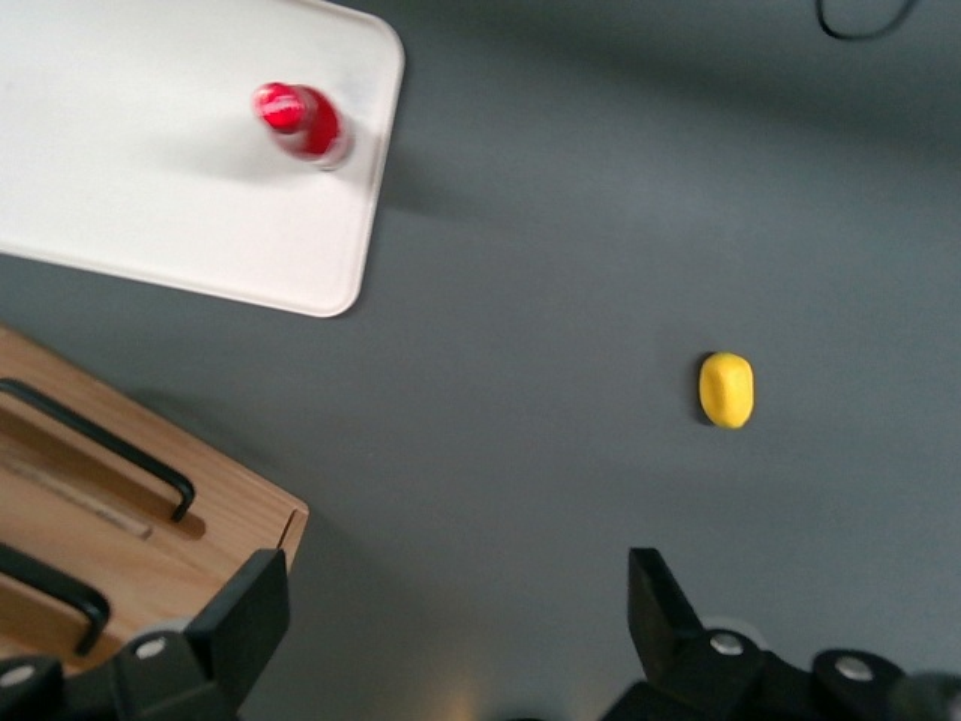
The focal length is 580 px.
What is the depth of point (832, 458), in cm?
67.7
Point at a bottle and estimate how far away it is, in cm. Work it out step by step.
Position in the image: (305, 123)
Edge pixels: (280, 146), (326, 99)
Apparent span = sqrt((326 - 280)^2 + (146 - 99)^2) = 66 px
Actual span: about 4.6 cm
Distance from the camera = focal length * actual span / apparent span = 580 * 4.6 / 66 = 40.4 cm
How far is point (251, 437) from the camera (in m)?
0.58
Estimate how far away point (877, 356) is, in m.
0.65
